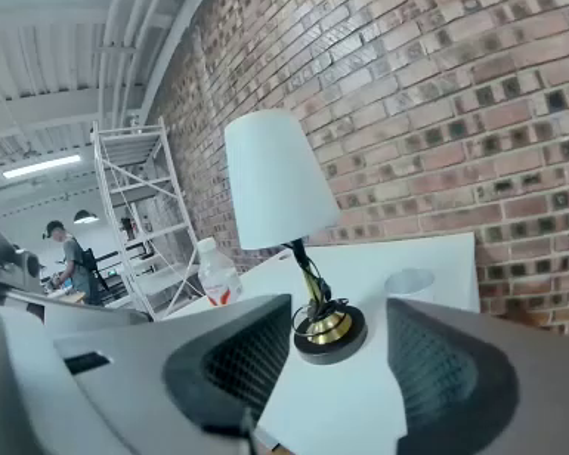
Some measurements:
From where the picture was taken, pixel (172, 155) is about 196.8 centimetres away.
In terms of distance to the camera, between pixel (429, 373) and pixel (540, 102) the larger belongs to pixel (540, 102).
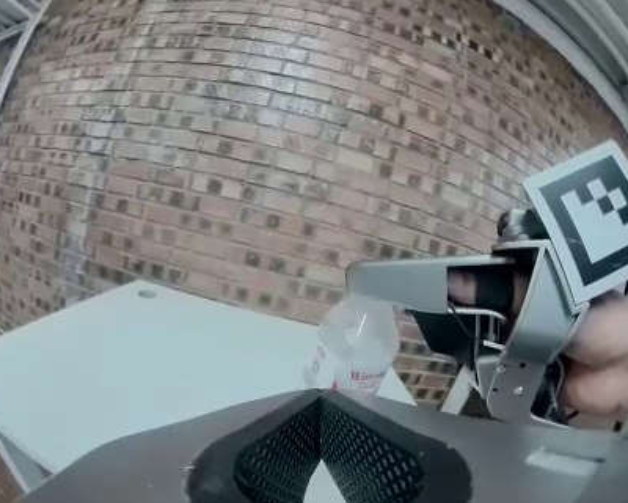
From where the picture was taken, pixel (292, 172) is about 67.9 centimetres away.
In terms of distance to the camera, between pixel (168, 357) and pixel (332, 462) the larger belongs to pixel (168, 357).
